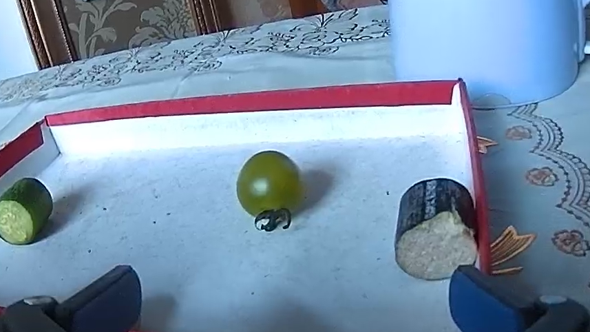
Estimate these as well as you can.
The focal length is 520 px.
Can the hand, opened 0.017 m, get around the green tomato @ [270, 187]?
No.
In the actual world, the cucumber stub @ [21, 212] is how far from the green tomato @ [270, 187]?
0.156 m.
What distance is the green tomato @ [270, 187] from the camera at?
0.247 m.
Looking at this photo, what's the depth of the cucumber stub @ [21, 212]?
0.276 m.
